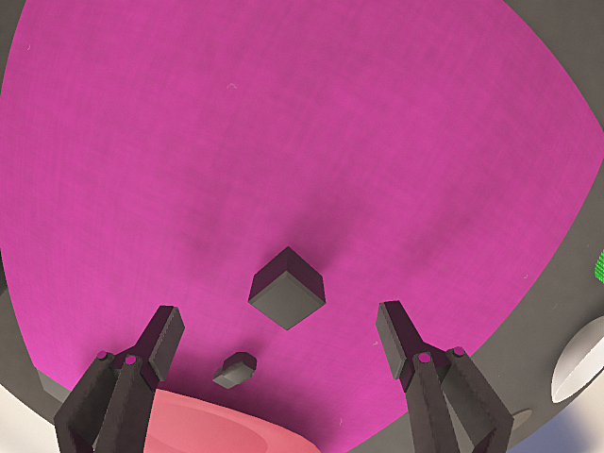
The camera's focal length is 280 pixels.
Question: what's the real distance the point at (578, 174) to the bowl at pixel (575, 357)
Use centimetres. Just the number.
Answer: 18.3

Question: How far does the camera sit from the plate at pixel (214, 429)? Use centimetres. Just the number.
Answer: 20.0

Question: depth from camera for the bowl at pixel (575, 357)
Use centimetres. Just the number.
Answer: 15.3

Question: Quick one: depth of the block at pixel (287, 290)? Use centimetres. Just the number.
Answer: 10.9

